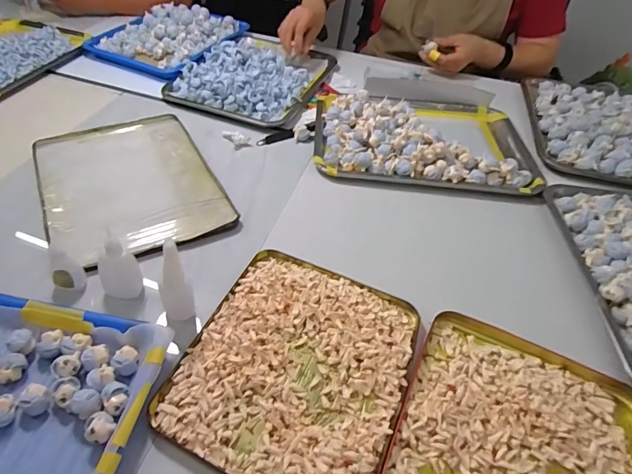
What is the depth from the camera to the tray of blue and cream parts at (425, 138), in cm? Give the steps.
Edges: (312, 139), (535, 163)
Real size parallel to the image plane ≈ 37.5 cm
Apparent size = √((535 − 312)² + (163 − 139)²) = 224 px
Focal length ≈ 400 px
Distance = focal length × real size / apparent size = 400 × 37.5 / 224 = 67.0 cm
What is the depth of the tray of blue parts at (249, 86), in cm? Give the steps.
Edges: (162, 97), (336, 62)
Real size parallel to the image plane ≈ 36.7 cm
Apparent size = √((336 − 162)² + (97 − 62)²) = 177 px
Distance = focal length × real size / apparent size = 400 × 36.7 / 177 = 82.9 cm
